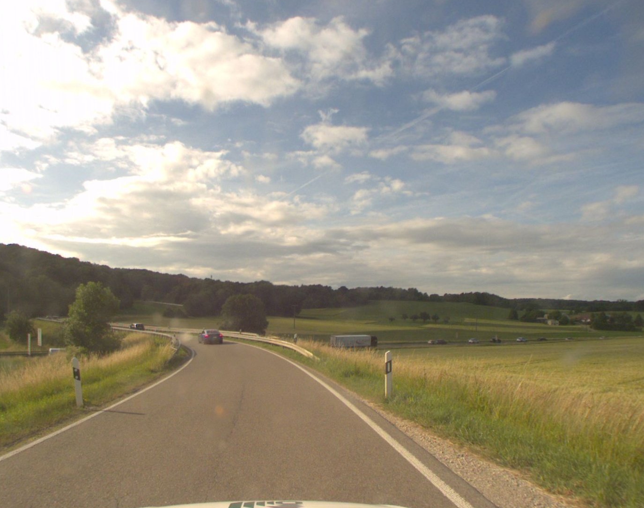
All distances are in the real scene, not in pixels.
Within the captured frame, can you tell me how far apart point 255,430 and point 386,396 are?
341 cm

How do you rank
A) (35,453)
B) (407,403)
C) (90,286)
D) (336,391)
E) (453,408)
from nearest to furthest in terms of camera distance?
(35,453), (453,408), (407,403), (336,391), (90,286)

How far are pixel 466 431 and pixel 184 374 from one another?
12156 millimetres

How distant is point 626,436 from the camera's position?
6.24 m

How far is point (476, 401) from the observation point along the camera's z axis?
30.6ft

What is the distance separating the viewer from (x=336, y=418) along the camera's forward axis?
7.40m

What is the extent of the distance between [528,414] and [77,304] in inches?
1686

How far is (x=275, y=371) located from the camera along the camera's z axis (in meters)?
16.1

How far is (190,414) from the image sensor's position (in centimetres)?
788

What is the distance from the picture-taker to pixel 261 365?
18.8m

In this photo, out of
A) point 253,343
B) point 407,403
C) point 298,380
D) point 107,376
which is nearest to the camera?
point 407,403

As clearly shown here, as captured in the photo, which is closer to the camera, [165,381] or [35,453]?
[35,453]

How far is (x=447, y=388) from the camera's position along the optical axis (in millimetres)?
10494

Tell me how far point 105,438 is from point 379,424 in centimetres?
417

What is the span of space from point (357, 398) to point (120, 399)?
5.62 m

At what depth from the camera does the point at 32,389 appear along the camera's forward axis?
34.2 ft

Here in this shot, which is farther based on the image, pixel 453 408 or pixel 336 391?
pixel 336 391

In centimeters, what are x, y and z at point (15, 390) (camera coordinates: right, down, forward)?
(-766, 329, 1004)

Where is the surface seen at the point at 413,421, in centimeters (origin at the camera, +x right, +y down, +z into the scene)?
(143, 264, 720)

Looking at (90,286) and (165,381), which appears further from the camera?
(90,286)

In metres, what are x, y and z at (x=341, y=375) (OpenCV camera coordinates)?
(0.53, 3.58, 13.33)

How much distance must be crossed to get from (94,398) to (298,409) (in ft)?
16.5

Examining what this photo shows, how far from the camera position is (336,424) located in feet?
22.5
